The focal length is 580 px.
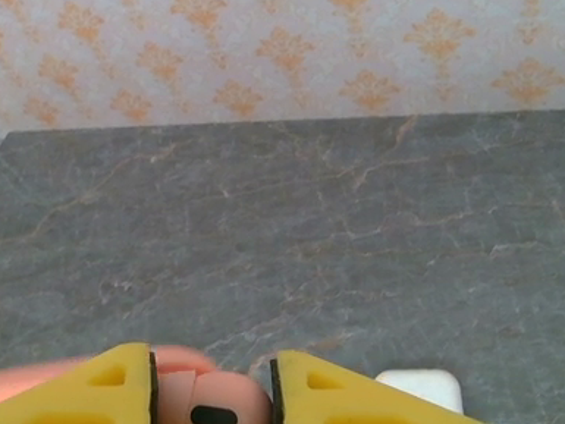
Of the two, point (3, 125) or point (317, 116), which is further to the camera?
point (3, 125)

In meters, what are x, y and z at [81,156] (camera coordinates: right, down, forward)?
(-0.254, -0.070, 0.701)

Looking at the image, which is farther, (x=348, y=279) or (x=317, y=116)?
(x=317, y=116)

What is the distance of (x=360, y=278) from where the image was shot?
19.89 inches

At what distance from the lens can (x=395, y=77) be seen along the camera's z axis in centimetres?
56.0

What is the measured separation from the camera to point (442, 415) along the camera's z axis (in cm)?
7.4

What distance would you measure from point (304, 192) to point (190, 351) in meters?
0.187

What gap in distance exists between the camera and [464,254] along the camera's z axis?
49.3 centimetres

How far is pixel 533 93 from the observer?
1.784ft

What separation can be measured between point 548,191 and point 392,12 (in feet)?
0.659

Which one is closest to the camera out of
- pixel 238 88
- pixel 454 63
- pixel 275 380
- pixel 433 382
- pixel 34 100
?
pixel 275 380

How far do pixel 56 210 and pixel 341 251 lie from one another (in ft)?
1.133

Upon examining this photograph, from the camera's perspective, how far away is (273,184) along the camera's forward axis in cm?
59.1

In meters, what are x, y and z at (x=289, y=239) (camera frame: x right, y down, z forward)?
(0.006, 0.025, 0.546)

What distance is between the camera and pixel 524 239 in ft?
1.598

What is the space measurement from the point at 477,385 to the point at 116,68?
47.5 centimetres

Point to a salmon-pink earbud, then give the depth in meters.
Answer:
(213, 421), 0.086 meters

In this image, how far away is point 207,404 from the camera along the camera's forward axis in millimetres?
86
